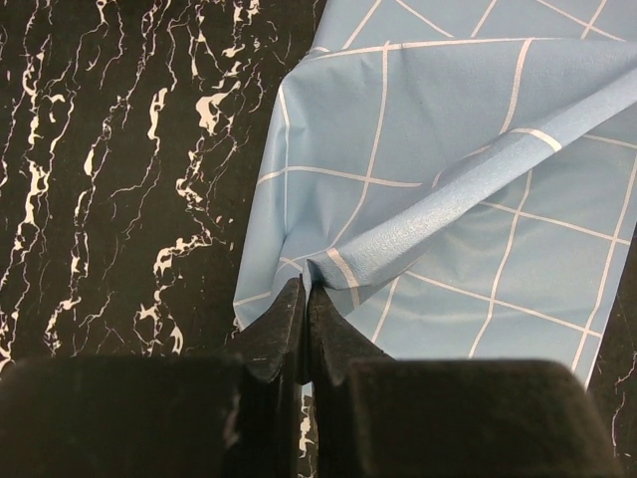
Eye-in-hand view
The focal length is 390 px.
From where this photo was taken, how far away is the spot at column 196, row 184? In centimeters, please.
36.8

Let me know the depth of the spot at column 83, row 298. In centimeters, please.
37.2

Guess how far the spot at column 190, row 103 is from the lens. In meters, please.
0.375

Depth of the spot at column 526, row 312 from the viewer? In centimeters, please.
33.1

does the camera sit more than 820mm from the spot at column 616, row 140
No

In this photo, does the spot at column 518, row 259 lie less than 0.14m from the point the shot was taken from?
No

